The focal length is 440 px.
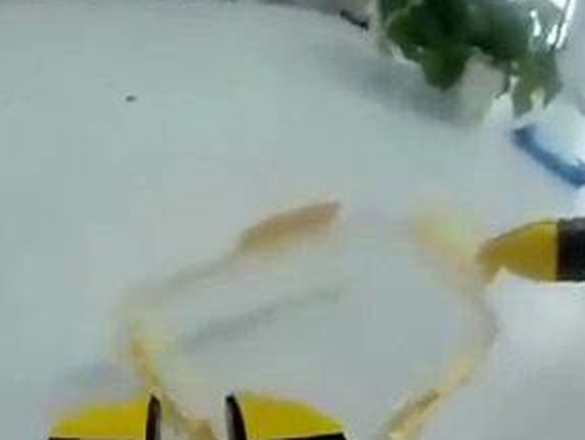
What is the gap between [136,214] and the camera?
0.316m

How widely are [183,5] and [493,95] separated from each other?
736mm

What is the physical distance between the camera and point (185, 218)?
330 millimetres

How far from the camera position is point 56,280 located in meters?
0.242

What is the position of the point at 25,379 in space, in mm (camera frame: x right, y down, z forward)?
(-134, 87, 185)

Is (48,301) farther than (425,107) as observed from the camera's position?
No

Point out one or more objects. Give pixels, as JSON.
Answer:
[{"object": "clear plastic food container", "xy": [325, 325]}]

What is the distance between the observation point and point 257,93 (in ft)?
1.891

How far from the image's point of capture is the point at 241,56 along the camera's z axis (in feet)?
2.303

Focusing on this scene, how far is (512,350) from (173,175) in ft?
1.077

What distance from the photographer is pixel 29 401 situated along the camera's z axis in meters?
0.177

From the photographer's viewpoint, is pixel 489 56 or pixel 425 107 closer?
pixel 489 56

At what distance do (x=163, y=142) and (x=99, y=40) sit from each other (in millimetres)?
341

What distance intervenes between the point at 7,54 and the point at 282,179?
1.445 ft

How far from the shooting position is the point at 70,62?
51.3 centimetres

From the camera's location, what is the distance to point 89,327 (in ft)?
0.741

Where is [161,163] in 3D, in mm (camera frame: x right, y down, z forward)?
(-118, -51, 378)

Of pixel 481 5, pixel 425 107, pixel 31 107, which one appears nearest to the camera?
pixel 31 107
